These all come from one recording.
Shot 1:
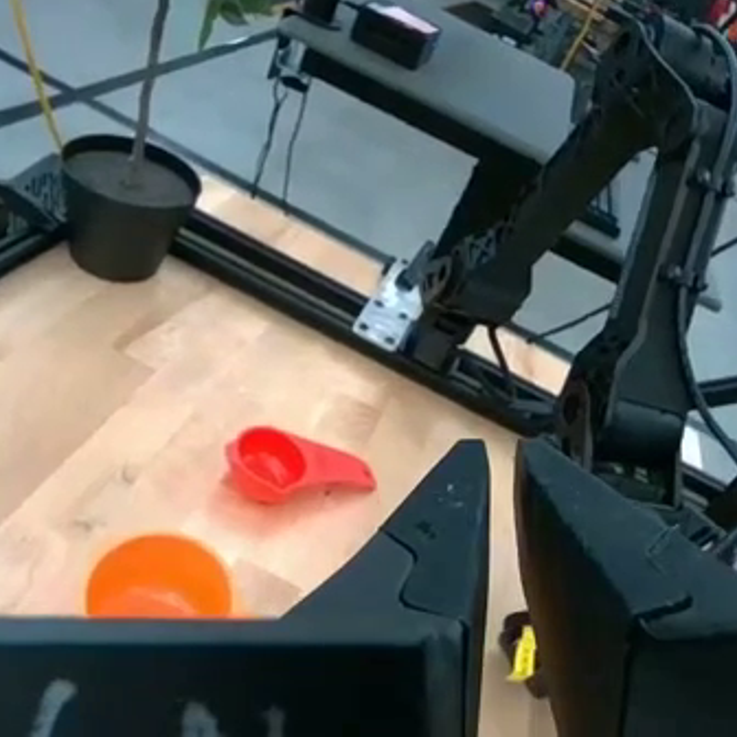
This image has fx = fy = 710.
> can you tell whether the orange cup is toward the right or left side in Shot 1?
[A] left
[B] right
A
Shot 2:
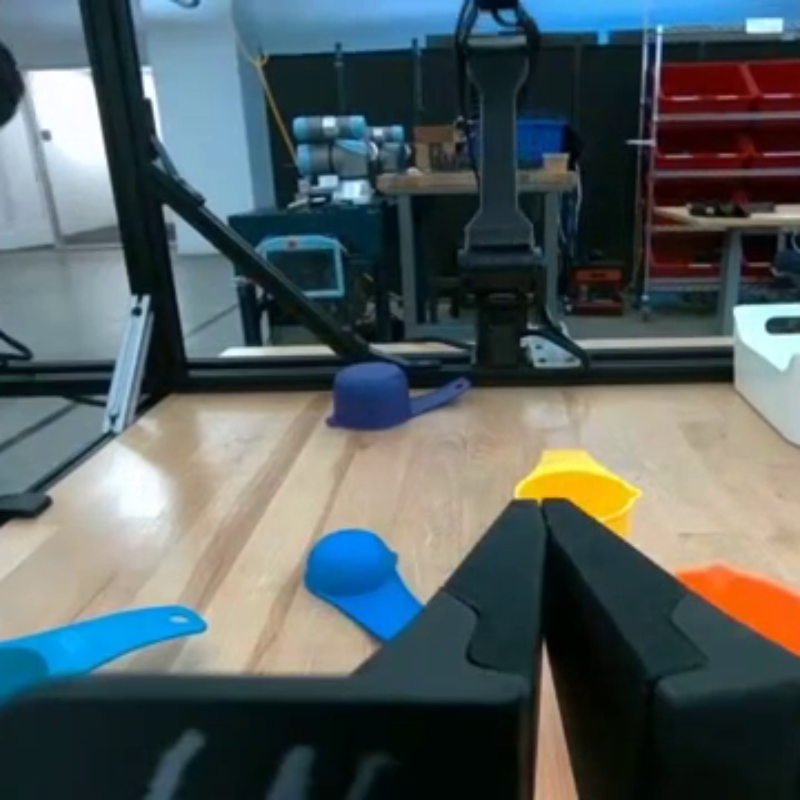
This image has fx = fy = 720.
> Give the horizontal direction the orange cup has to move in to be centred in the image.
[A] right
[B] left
B
